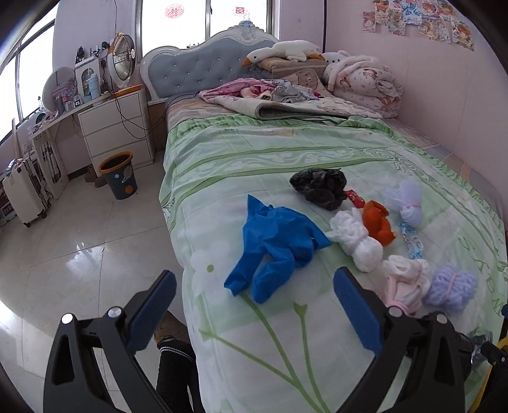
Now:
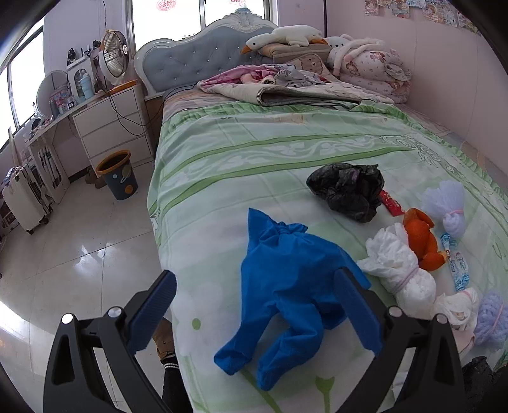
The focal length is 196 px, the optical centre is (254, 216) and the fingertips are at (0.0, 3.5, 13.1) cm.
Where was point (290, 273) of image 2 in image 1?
[273, 229]
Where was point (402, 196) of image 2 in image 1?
[369, 195]
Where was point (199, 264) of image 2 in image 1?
[212, 231]
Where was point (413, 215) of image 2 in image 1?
[370, 205]
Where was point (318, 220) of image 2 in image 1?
[296, 207]
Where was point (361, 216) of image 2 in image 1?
[328, 205]
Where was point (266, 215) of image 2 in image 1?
[260, 201]
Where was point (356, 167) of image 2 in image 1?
[325, 170]
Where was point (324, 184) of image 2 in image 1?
[302, 182]
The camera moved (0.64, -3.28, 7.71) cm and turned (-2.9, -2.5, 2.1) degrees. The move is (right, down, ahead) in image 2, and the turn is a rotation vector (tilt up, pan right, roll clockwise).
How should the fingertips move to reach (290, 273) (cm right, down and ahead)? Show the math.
Match in image 1: (273, 229)
Lens distortion: small
With the camera's turn undone = (273, 229) rotated by (2.9, 2.5, -2.1) degrees = (282, 218)
Disparity in y = 218 − 273 = -55 px
Pixels from centre = 218 − 216 = 2 px
Depth = (focal length × move down − pixels from centre × move ahead) / disparity = (196 × (-3.28) − 2 × 7.71) / (-55) = (-642.88 − 15.42) / (-55) = -658.3 / (-55) = 12.0 cm
Right of the camera ≈ 2.3 cm
Down from the camera ≈ 3.7 cm
Offset = (right, down, depth) − fingertips = (2.3, 3.7, 12.0) − (0.0, 3.5, 13.1) = (2.3, 0.2, -1.1) cm
If I closed now, would that point be between the fingertips? maybe
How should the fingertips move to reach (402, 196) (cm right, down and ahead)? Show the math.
Match in image 1: (369, 195)
Lens distortion: too large to triangulate
Estimated depth ≈ 22.3 cm
Right of the camera ≈ 21.5 cm
Down from the camera ≈ -3.0 cm
Offset = (right, down, depth) − fingertips = (21.5, -3.0, 22.3) − (0.0, 3.5, 13.1) = (21.5, -6.5, 9.2) cm
If I closed now, would that point be between the fingertips? no
